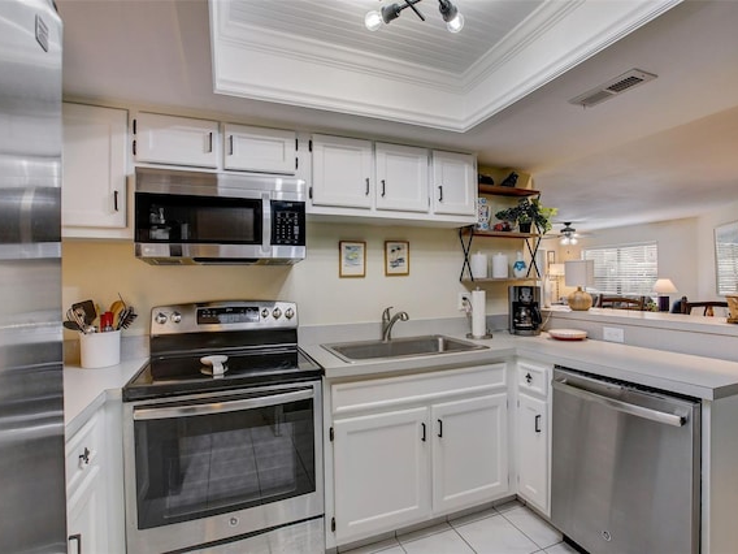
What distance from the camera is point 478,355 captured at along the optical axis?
2.05 metres

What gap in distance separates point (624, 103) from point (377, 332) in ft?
5.87

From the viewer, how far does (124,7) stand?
119 centimetres

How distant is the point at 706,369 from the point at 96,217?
268 cm

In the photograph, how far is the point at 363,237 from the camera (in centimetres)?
249

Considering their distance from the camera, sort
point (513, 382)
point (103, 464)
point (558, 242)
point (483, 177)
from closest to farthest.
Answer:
point (103, 464), point (513, 382), point (483, 177), point (558, 242)

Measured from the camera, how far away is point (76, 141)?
1715 mm

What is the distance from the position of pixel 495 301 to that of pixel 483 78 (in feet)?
5.08

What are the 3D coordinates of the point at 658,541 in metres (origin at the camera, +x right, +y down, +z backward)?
(1.10, 1.01, -1.43)

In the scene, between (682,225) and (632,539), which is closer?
(632,539)

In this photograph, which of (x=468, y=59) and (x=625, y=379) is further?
(x=468, y=59)

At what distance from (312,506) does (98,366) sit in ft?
3.85

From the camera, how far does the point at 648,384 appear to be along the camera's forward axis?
1483 mm

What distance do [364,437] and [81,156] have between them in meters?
1.80

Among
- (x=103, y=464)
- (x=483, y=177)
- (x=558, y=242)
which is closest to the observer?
(x=103, y=464)

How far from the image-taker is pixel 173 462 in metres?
1.53

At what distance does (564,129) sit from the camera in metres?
2.12

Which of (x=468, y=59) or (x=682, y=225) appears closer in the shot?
(x=468, y=59)

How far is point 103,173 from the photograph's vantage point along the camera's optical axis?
175cm

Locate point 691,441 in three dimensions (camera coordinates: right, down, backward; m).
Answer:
(1.15, 0.58, -1.33)

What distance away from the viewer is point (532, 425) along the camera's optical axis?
6.70ft

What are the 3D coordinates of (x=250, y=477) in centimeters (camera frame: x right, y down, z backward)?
(-50, 85, -164)

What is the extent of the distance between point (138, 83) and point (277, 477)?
178 centimetres
